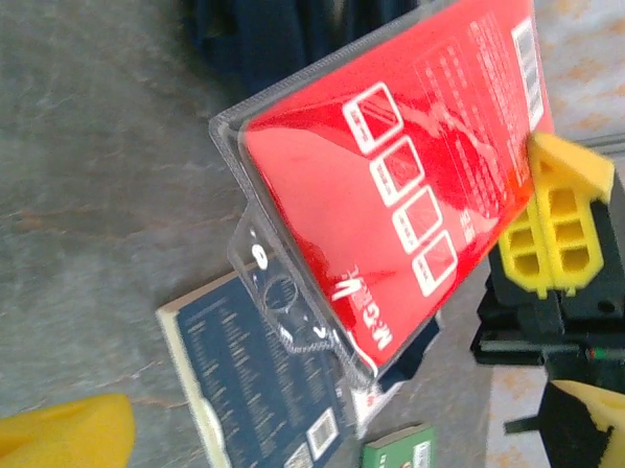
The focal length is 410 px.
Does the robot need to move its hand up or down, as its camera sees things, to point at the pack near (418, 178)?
up
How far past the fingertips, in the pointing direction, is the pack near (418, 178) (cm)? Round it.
about 5 cm
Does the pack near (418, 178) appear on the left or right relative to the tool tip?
right
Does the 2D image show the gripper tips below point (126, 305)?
yes
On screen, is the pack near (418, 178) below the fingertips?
no
